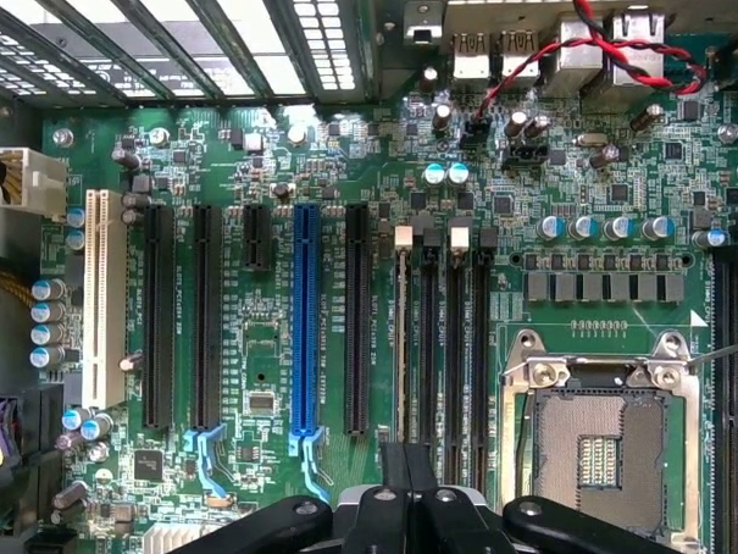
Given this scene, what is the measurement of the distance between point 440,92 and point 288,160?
6.8 centimetres

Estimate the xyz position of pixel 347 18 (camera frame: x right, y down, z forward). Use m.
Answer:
(-0.006, -0.073, 0.135)

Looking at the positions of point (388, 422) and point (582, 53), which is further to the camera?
point (388, 422)

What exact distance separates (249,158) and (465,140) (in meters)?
0.09

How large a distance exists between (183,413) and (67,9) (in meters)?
0.15

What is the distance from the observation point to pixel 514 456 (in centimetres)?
18.9

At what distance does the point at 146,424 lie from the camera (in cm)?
19.0

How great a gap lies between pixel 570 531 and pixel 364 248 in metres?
0.12

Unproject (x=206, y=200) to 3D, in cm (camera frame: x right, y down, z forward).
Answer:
(-6.8, -3.2, 20.0)

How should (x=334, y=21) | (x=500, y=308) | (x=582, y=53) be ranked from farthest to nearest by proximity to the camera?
(x=500, y=308) → (x=582, y=53) → (x=334, y=21)

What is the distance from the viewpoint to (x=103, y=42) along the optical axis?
15.1cm

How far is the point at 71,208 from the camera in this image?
7.93 inches

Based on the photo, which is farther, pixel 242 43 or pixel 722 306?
pixel 722 306

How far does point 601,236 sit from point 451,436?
3.91 inches

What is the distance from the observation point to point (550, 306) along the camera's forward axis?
191 millimetres

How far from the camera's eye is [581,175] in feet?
0.63

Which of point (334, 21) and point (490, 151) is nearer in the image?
point (334, 21)

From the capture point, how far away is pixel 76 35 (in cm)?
15.0

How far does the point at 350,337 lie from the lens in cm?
18.7

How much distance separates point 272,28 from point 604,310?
157 mm

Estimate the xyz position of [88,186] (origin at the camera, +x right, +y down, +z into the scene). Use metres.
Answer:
(-0.119, -0.038, 0.201)

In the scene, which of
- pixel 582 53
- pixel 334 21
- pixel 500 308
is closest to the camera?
pixel 334 21

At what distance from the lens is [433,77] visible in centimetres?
18.3
